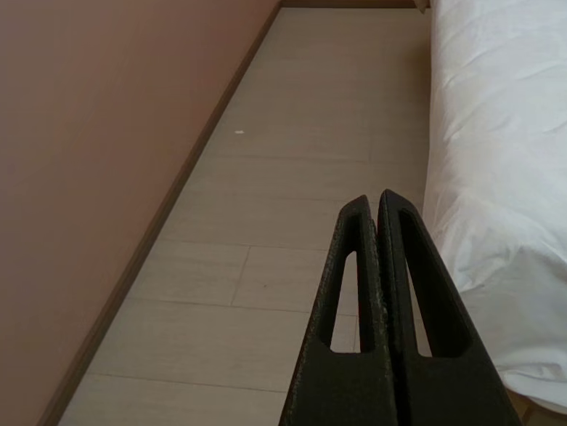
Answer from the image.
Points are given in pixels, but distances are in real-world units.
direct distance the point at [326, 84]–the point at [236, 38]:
39.3 cm
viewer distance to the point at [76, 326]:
98.1 cm
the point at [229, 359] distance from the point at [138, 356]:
19.4 cm
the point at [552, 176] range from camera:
48.8 cm
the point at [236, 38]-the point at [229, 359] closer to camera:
The point at [229, 359]
